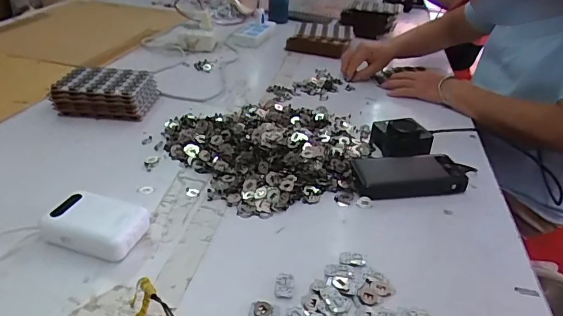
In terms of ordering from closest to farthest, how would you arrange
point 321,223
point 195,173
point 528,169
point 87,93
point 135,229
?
point 135,229 < point 321,223 < point 195,173 < point 87,93 < point 528,169

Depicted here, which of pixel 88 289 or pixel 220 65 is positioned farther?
pixel 220 65

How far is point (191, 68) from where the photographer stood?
95.8 centimetres

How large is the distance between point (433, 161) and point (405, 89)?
33.5 cm

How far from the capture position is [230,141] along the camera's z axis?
0.632 meters

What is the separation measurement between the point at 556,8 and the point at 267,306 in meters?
0.800

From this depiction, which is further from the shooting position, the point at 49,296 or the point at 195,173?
the point at 195,173

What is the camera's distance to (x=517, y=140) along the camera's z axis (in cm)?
75.8

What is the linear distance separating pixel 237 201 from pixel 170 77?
45.5 cm

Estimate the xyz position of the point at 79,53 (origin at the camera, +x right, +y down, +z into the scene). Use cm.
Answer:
(-63.8, -33.0, 131.4)

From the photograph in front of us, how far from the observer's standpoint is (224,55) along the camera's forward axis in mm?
1046

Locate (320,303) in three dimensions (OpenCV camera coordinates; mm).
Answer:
(39, 144, 411)

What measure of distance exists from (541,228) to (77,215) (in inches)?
35.20

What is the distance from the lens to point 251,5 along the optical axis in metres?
1.423

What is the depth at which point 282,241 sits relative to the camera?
49.5cm

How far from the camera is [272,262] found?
459 mm

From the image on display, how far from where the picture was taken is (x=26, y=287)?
0.425 metres

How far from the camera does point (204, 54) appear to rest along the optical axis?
104.9 cm

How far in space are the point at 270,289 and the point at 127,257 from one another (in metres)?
0.163

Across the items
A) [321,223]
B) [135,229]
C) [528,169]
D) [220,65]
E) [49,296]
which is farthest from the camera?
[220,65]

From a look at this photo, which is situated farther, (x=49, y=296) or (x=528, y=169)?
(x=528, y=169)

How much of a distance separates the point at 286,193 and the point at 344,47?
0.657 metres

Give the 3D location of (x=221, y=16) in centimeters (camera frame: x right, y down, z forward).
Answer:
(-20.1, -47.7, 139.8)
